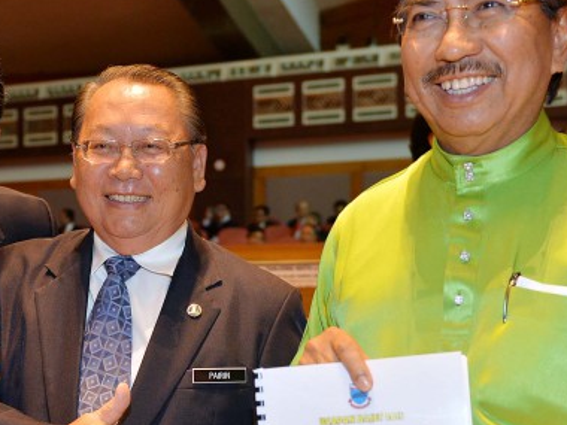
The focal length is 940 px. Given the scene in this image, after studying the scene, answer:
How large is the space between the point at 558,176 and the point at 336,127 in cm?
1081

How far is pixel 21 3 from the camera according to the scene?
13383 mm

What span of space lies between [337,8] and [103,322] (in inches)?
493

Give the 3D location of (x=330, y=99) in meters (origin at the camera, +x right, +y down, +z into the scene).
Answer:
(0.59, -1.43, 12.12)

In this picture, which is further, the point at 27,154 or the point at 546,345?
the point at 27,154

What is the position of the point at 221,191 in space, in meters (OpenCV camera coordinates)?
(-0.84, -0.28, 12.80)

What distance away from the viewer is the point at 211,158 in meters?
12.8

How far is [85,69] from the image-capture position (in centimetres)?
1506

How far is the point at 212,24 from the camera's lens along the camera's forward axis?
12525 millimetres

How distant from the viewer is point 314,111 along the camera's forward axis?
12256 millimetres

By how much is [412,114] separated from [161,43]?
4540mm

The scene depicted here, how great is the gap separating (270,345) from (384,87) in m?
10.4

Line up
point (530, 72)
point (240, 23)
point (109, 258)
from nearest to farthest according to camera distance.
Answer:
point (530, 72), point (109, 258), point (240, 23)

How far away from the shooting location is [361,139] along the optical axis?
1233 cm

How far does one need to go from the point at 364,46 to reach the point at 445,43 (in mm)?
11422

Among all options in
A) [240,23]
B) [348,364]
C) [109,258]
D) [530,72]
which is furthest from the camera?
[240,23]

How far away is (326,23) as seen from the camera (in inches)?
544

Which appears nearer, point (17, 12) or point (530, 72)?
point (530, 72)

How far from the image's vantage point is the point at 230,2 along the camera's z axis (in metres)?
12.2

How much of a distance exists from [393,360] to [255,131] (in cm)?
1155

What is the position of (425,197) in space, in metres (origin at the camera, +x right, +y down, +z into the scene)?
(0.21, -0.02, 1.42)

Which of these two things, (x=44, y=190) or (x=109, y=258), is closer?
(x=109, y=258)

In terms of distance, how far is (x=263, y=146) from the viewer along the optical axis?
1281 centimetres
